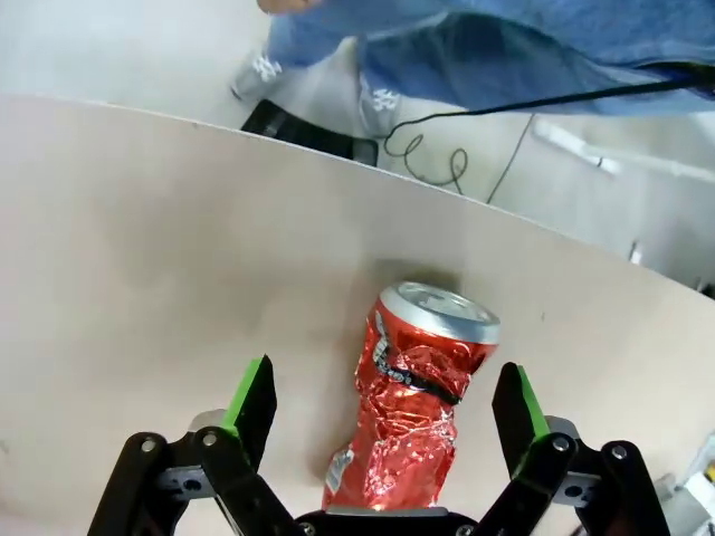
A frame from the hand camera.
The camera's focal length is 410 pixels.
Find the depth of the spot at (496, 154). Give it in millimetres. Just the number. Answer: 1122
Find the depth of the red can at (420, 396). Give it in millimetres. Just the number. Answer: 142
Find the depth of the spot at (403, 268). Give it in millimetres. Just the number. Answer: 170
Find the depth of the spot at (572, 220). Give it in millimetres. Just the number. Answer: 1298
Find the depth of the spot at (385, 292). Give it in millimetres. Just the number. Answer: 148
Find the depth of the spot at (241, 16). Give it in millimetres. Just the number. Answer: 793
